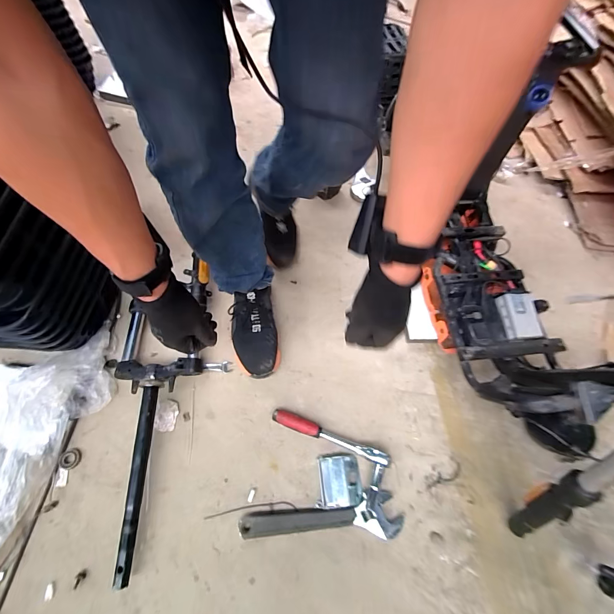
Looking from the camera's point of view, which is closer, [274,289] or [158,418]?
[158,418]

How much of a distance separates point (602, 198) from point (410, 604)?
1.154 meters

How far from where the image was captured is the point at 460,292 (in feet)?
2.316

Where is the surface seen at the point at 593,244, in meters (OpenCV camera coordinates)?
(0.829, -0.181, 0.903)

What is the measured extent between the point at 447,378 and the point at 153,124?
0.709 m

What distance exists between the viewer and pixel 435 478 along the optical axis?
2.013ft

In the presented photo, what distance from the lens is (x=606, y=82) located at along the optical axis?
92.7 cm

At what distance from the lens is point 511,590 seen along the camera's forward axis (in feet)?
1.773

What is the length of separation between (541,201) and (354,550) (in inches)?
44.05

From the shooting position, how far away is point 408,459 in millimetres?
630

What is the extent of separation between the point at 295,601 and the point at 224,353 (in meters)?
0.468

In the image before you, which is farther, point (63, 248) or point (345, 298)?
point (345, 298)

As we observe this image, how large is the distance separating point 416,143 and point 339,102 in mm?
145

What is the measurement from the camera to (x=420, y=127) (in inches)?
9.13

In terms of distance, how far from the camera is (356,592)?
0.542 metres

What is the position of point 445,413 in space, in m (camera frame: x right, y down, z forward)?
(0.298, 0.229, 0.672)

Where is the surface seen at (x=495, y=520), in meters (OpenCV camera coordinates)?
(0.356, 0.403, 0.588)

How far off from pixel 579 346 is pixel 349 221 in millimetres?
689

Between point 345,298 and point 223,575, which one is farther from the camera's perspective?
point 345,298

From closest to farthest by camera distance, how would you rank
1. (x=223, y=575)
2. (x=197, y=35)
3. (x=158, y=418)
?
(x=197, y=35) < (x=223, y=575) < (x=158, y=418)

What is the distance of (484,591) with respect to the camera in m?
0.535

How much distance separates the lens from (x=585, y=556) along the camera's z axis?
1.837ft

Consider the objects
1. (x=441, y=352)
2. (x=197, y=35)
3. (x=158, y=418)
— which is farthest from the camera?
(x=441, y=352)
